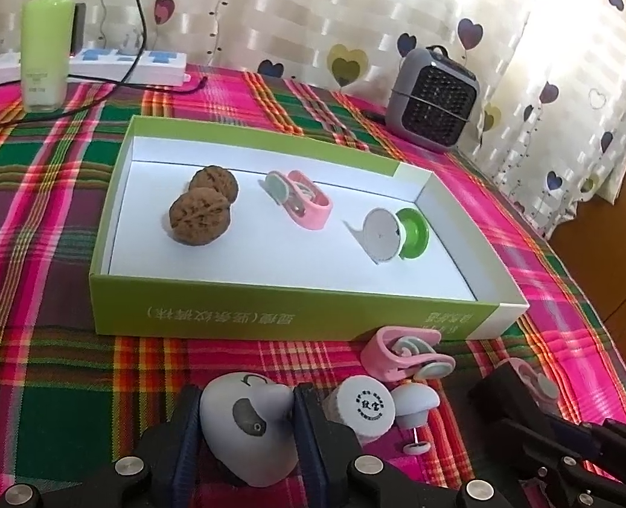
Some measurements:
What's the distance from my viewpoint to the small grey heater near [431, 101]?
approximately 45 centimeters
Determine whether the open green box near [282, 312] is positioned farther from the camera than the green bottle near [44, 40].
no
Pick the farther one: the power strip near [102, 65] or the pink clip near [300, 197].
the power strip
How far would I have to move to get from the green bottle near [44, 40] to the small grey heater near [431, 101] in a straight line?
approximately 44 centimeters
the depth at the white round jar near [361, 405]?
approximately 13 centimeters
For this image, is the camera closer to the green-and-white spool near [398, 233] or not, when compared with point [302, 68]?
yes
